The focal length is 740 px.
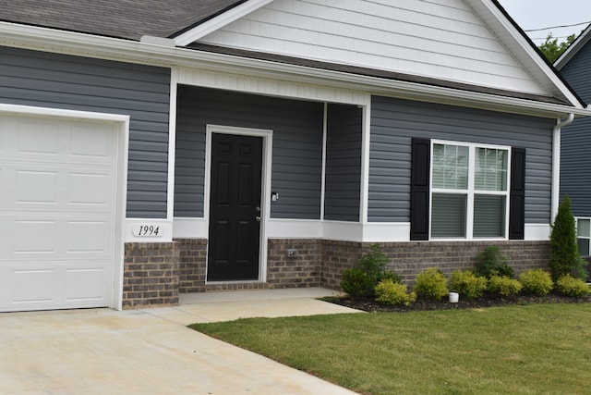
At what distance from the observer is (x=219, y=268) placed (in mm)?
11164

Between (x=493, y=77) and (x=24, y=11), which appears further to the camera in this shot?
(x=493, y=77)

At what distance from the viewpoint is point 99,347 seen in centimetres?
696

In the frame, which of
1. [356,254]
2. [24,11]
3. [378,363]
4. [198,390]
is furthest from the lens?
[356,254]

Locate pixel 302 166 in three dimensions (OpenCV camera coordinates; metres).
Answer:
(0.11, -0.48, 11.73)

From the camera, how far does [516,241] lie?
12.9 metres

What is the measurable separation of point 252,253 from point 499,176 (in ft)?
14.8

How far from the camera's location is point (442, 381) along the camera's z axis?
6176mm

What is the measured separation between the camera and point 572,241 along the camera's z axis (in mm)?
13000

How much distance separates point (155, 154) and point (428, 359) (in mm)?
4297

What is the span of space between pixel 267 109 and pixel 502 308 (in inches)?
179

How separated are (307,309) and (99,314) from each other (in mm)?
2626

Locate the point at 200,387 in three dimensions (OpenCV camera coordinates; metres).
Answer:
(-0.73, 1.46, 5.74)

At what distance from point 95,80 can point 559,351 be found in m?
6.03

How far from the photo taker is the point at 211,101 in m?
10.9

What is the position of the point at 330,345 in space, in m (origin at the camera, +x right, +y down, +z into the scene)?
(0.34, 1.46, 7.34)

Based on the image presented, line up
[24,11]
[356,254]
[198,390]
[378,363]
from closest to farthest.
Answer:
[198,390]
[378,363]
[24,11]
[356,254]

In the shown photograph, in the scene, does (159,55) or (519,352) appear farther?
(159,55)

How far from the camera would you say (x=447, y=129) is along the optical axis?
12.0 meters

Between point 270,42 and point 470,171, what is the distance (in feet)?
13.5

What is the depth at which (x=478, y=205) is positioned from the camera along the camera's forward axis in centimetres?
1251

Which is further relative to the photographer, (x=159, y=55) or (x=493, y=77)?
(x=493, y=77)

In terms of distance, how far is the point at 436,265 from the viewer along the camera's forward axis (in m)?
11.9
